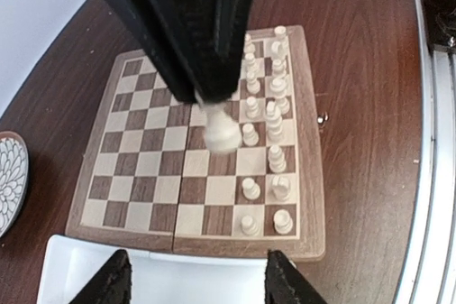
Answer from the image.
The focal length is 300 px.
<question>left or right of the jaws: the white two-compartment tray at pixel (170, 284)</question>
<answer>left</answer>
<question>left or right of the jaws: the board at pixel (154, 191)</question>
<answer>left</answer>
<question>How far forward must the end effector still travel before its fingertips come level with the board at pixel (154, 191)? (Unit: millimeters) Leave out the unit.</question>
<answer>187</answer>
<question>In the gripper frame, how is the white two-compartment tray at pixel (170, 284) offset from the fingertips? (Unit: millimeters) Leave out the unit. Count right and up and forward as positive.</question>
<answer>-27, -188, 111</answer>
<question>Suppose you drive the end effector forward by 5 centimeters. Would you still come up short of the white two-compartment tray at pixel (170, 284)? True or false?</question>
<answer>True.</answer>
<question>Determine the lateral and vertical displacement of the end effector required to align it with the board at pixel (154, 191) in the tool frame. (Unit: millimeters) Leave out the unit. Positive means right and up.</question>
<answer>-47, -124</answer>
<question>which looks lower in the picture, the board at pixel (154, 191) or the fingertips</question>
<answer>The fingertips.</answer>
